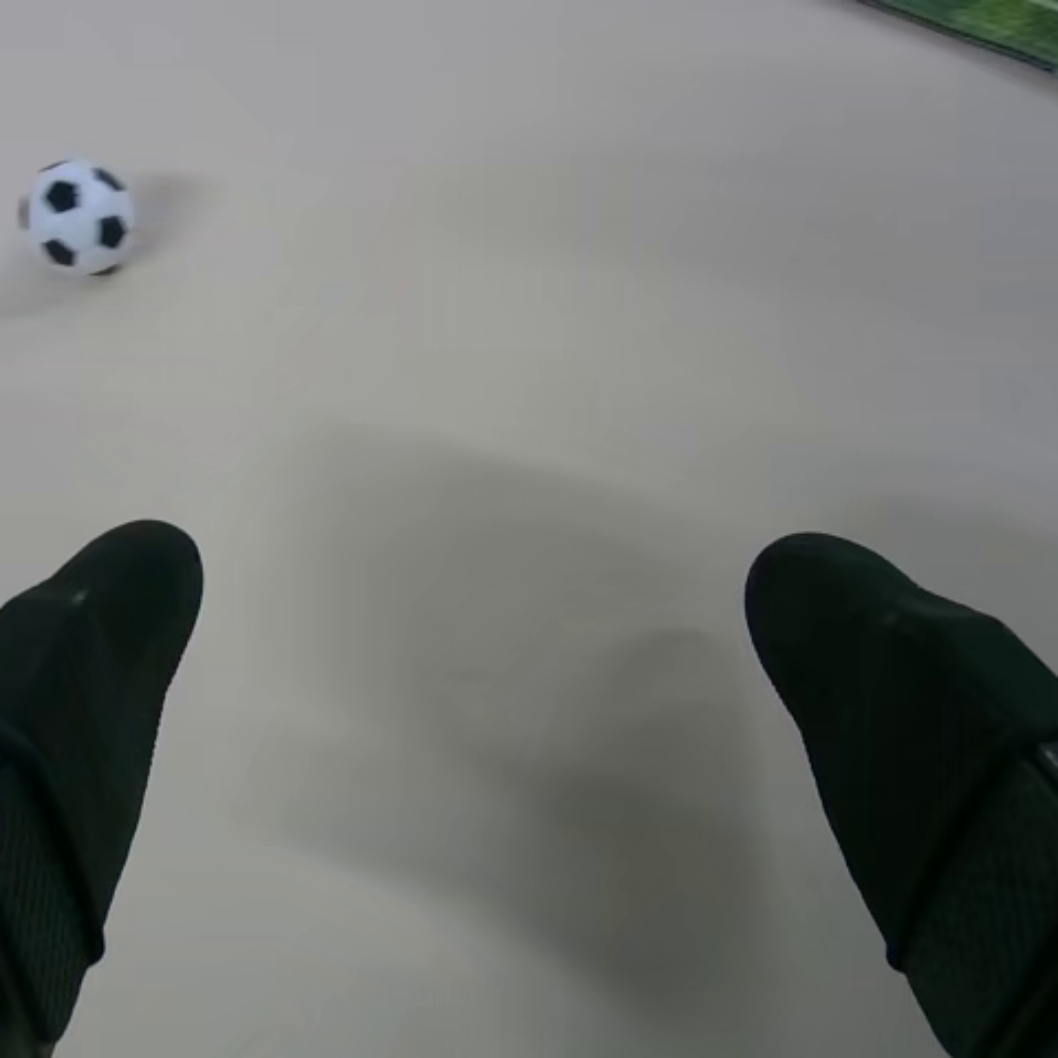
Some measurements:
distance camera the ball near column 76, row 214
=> 7.5 inches
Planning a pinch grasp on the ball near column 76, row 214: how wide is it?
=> 0.9 inches
